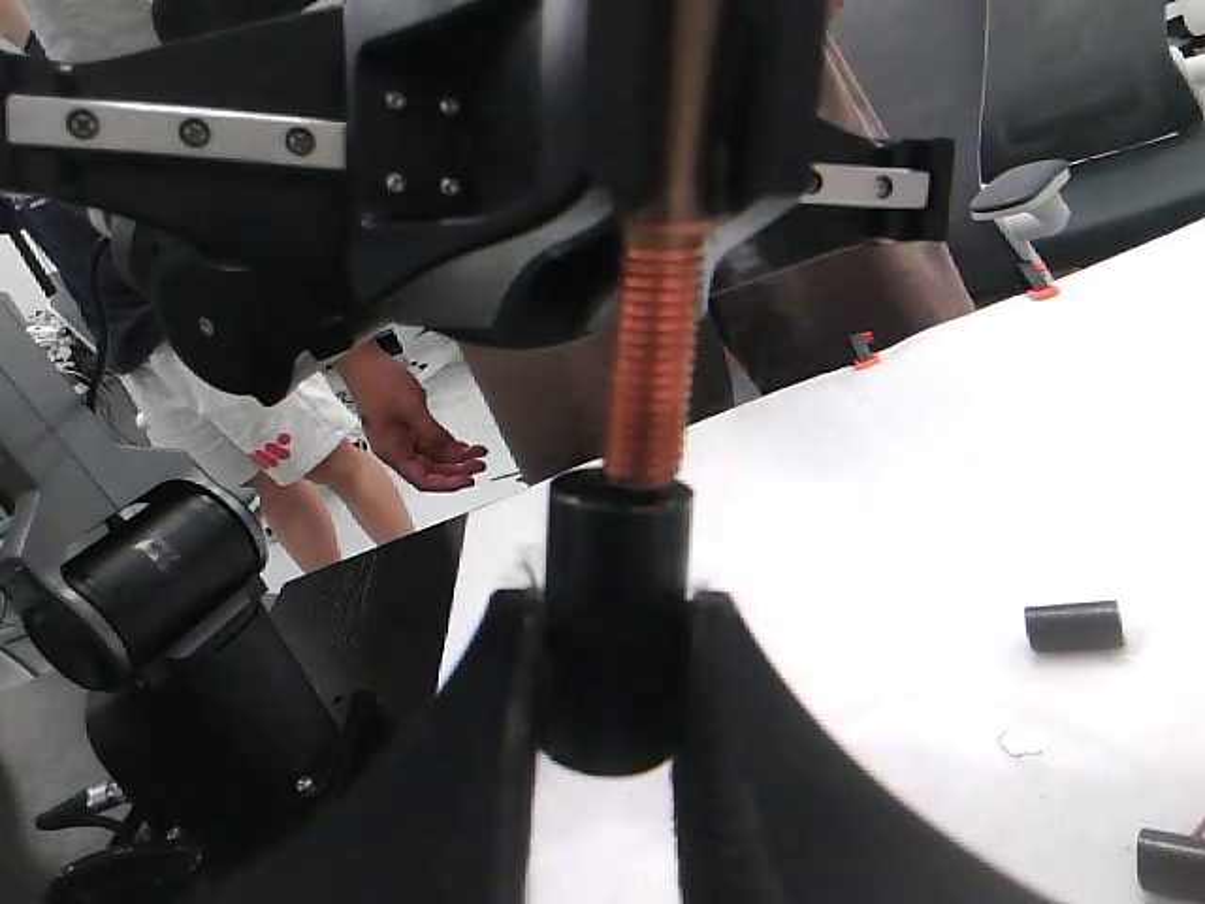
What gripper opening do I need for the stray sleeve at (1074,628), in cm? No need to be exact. Just about 2 centimeters.
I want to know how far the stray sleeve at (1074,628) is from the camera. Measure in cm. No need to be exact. Around 36 centimeters.
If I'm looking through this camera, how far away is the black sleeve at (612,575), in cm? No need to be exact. I'd say 10 centimeters.
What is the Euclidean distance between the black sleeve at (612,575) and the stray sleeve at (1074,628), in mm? Straight line: 317 millimeters.
